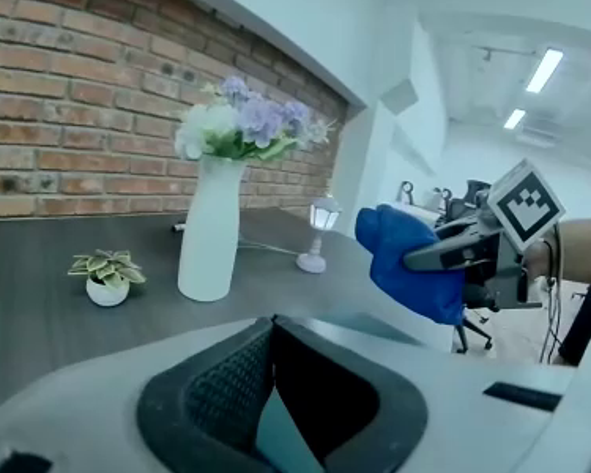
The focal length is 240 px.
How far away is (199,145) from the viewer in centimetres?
27.0

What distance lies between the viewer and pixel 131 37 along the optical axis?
15.41 inches

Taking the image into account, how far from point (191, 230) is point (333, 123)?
1204 millimetres

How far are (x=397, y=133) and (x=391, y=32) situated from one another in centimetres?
109.3

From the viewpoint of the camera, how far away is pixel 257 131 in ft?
0.935

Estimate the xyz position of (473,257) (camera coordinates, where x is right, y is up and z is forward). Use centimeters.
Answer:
(20.1, -2.9, 24.5)

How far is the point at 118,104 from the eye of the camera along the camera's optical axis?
1.483 feet

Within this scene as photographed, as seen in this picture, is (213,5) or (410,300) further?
(213,5)

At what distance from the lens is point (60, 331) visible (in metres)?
0.209

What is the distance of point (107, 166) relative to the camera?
0.495m

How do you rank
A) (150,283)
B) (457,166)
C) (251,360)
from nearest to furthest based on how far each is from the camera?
(251,360) < (150,283) < (457,166)

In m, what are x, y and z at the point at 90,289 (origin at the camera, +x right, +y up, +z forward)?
(-0.276, -0.083, 0.258)

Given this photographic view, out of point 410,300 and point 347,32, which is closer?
point 410,300

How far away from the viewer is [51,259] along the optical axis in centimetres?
30.6

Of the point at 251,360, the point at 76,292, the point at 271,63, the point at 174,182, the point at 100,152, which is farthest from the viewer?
the point at 271,63

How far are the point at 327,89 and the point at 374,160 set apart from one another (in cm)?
54.8

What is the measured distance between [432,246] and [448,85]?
4.902 metres

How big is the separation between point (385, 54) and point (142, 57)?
4.367 ft

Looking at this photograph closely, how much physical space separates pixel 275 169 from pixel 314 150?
0.319 metres

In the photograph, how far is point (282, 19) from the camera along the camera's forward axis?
1.962 ft

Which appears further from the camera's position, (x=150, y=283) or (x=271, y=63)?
(x=271, y=63)

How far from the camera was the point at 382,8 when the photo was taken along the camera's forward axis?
1087 millimetres

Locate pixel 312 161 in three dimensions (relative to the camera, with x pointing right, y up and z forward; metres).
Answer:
(0.100, 0.403, 1.251)
